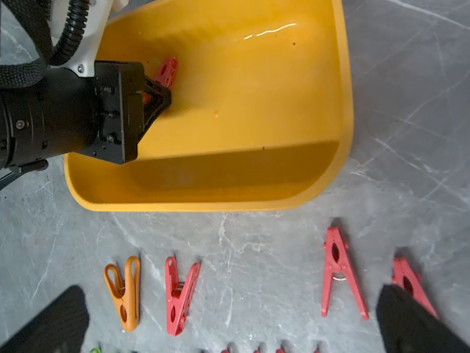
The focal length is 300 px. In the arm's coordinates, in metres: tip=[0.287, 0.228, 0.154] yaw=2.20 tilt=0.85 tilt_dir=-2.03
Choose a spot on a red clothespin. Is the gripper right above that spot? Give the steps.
Red clothespin: pixel (167, 71)
Spot straight below the gripper: (315, 256)
Gap right in the image: about -0.132 m
Gap up in the image: about 0.160 m
Image right, in the arm's axes = (cos(yaw), sin(yaw)) = (cos(2.20), sin(2.20)) = (-0.589, 0.808)
Image up, in the arm's axes = (-sin(yaw), cos(yaw)) = (-0.808, -0.589)
Move = gap right * image right + gap up * image up = -0.132 * (-0.589, 0.808) + 0.160 * (-0.808, -0.589) = (-0.052, -0.201) m
New position = tip + move = (0.287, 0.228) + (-0.052, -0.201) = (0.235, 0.027) m
Length of the move = sqrt((-0.052)^2 + (-0.201)^2) = 0.208 m
Lined up (within 0.02 m)? 0.208 >= 0.02, so no
